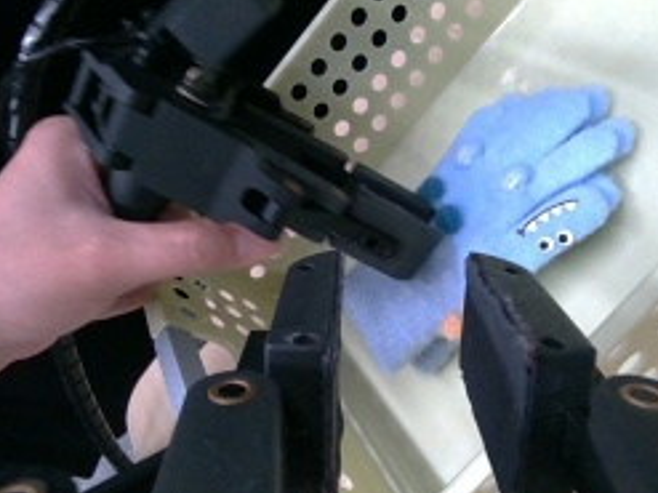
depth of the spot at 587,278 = 21.6 centimeters
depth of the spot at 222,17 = 18.1 centimeters
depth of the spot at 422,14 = 28.6 centimeters
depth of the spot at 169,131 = 18.3 centimeters
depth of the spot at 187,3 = 18.0 centimeters
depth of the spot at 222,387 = 6.9 centimeters
